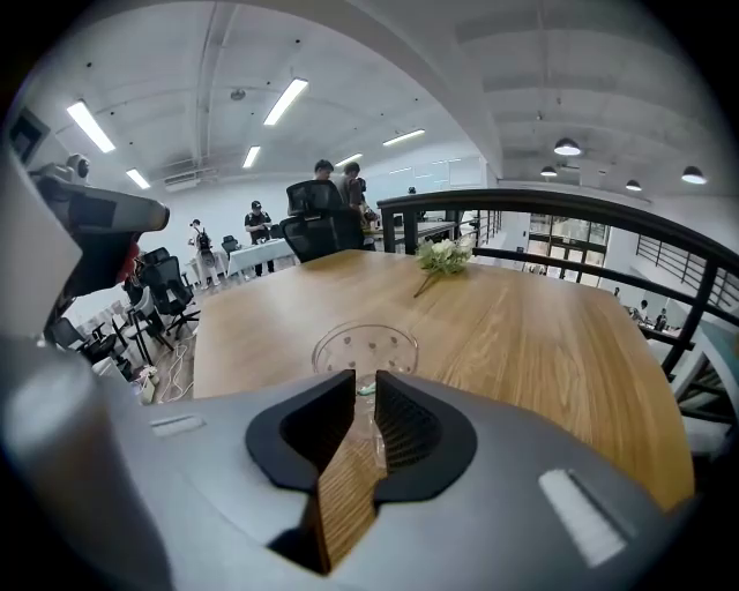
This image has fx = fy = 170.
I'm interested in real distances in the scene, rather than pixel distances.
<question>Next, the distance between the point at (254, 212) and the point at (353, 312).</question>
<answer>Somewhere around 371.3 centimeters.</answer>
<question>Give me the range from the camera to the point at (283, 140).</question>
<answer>388.1 centimeters or so.</answer>
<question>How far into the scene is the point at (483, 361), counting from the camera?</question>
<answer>I'd say 21.0 centimeters.</answer>
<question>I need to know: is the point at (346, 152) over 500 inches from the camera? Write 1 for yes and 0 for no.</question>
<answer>0</answer>
